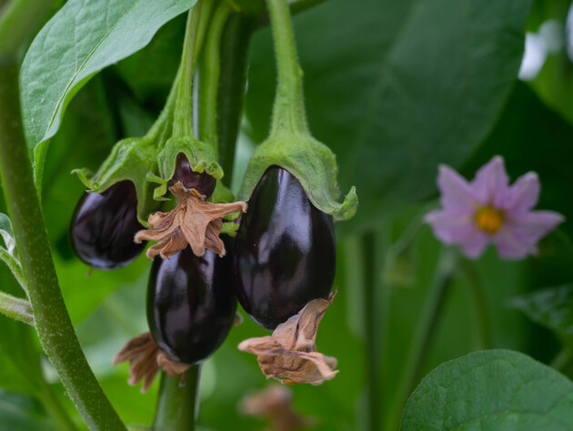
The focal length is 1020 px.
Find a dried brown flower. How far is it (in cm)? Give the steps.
Pixel: (187, 225)
Opposite edges: (136, 242), (246, 205)
Apparent size = sqrt((246 - 136)**2 + (242 - 205)**2) = 116 px
True size ~ 4.5 cm
Depth = focal length * true size / apparent size = 1020 * 4.5 / 116 = 39.6 cm
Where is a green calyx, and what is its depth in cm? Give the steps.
Pixel: (304, 169)
Opposite edges: (256, 148), (357, 200)
Apparent size = sqrt((357 - 256)**2 + (200 - 148)**2) = 114 px
True size ~ 4.6 cm
Depth = focal length * true size / apparent size = 1020 * 4.6 / 114 = 41.2 cm
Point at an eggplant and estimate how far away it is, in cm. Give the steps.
Pixel: (283, 250)
Opposite edges: (274, 328), (286, 172)
Apparent size = sqrt((286 - 274)**2 + (328 - 172)**2) = 156 px
True size ~ 6.0 cm
Depth = focal length * true size / apparent size = 1020 * 6.0 / 156 = 39.2 cm
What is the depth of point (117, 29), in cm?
41.7
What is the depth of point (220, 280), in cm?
41.4
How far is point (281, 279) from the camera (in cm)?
39.0
